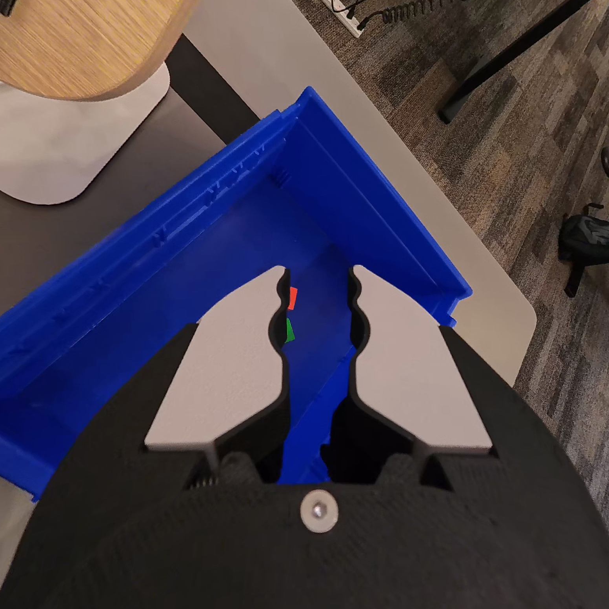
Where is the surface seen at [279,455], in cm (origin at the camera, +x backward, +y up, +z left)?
(-28.1, -13.0, 2.1)

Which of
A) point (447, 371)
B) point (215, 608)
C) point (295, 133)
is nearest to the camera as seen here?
point (215, 608)

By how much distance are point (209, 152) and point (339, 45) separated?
135.9 centimetres

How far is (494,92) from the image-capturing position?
5.471ft

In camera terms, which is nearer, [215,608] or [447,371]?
[215,608]

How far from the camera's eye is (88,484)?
0.06 metres

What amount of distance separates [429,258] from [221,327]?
22.4 centimetres

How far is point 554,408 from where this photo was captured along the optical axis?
1.66 metres

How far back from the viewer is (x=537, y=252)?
1.72 metres

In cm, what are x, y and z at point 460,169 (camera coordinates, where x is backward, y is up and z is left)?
(-150.0, 67.2, -78.1)

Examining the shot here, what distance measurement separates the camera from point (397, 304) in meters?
0.10

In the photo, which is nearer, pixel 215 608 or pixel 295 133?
pixel 215 608

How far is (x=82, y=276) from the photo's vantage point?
0.541 ft

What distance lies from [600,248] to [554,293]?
13.22 inches

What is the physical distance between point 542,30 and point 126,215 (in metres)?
1.78

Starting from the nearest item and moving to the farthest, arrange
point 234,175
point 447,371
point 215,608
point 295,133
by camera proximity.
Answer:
1. point 215,608
2. point 447,371
3. point 234,175
4. point 295,133

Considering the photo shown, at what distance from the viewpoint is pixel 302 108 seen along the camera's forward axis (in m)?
0.23

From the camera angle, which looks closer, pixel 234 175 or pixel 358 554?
pixel 358 554

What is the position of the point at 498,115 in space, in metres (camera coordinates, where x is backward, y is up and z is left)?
(-1.667, 1.063, -1.089)

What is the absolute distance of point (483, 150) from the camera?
1.59m

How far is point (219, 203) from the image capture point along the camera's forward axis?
0.823 feet

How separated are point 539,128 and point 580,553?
8.313 ft

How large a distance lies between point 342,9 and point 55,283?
1.60 m
